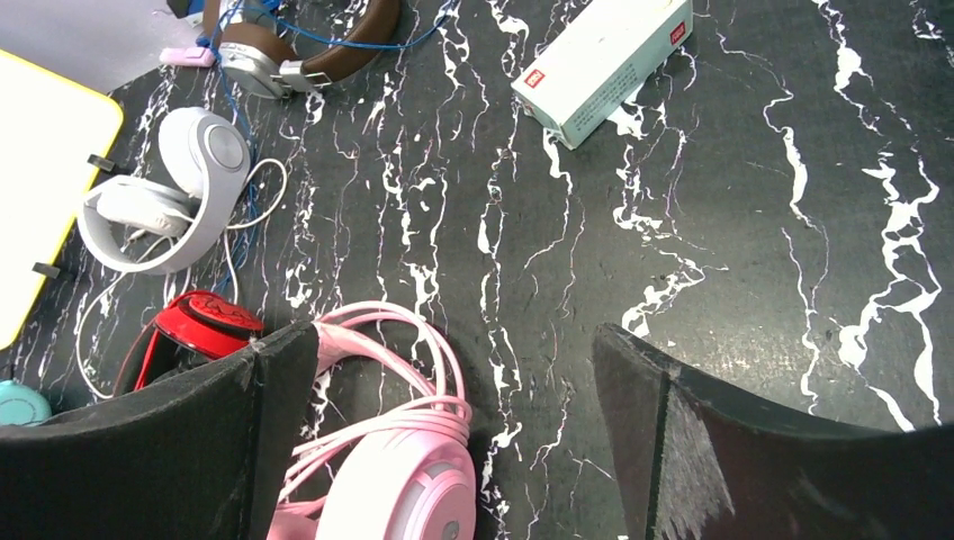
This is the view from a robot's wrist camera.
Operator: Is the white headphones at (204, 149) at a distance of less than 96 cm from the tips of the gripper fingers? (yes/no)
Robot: Yes.
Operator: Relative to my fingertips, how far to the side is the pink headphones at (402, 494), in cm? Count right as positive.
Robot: -2.9
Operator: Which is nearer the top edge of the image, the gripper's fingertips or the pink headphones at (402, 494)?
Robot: The gripper's fingertips.
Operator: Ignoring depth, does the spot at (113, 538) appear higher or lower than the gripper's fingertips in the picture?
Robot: Lower.
